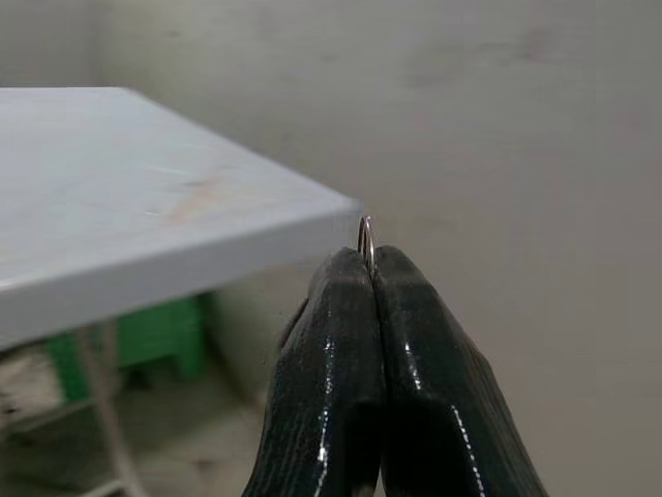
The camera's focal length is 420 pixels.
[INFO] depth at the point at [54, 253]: 0.29 metres.
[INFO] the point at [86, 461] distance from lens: 0.88 metres.
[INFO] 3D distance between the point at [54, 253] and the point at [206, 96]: 0.69 metres.
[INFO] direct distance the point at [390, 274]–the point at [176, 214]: 0.31 metres.
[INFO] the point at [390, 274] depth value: 0.08 metres.
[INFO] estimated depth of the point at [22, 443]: 0.90 metres.
